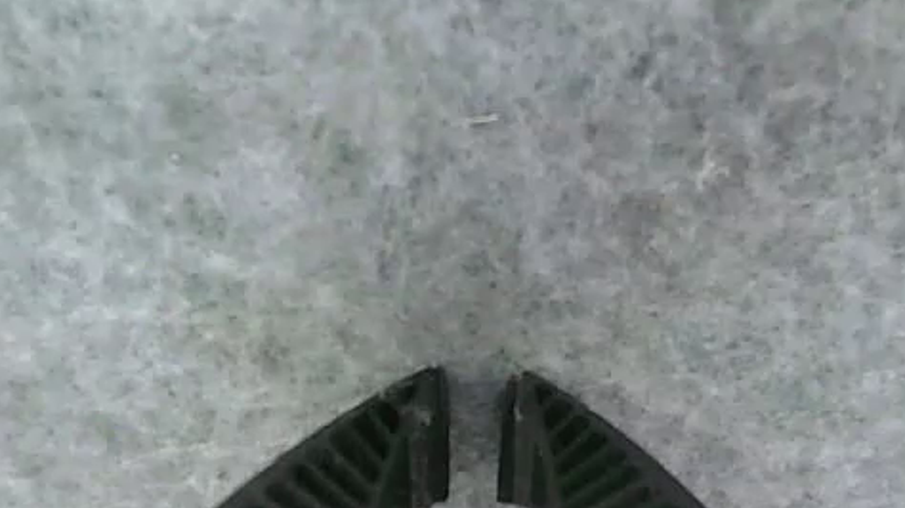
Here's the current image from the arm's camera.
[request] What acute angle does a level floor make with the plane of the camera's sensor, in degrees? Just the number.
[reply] 14
